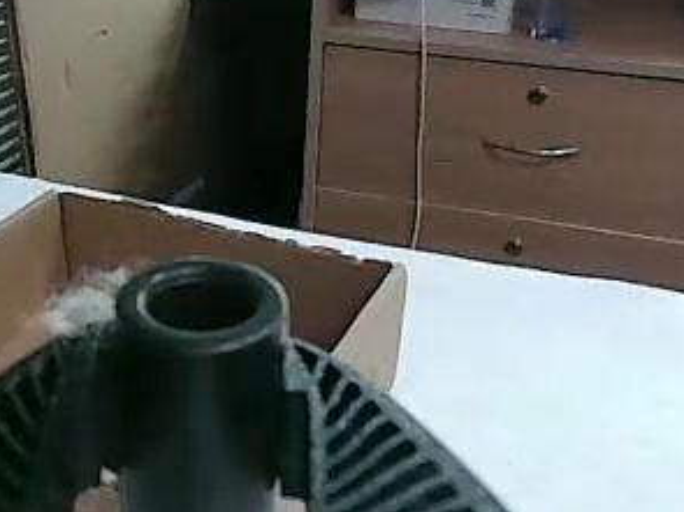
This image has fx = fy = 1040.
The black sleeve near x=205, y=450 has a depth from the camera of 0.13m.
Pixel x=40, y=258 lies at roughly 0.41m from the camera.
From the viewpoint of this photo, pixel x=253, y=75 is 2.30m away.
From the look of it, pixel x=114, y=165 is 1.86m from the camera.
The distance from the camera to pixel x=156, y=158 is 2.00m.
Measured from the camera, pixel x=539, y=415 is 0.40m away.
From pixel x=156, y=158 to the black sleeve near x=205, y=450 it is 1.92m.
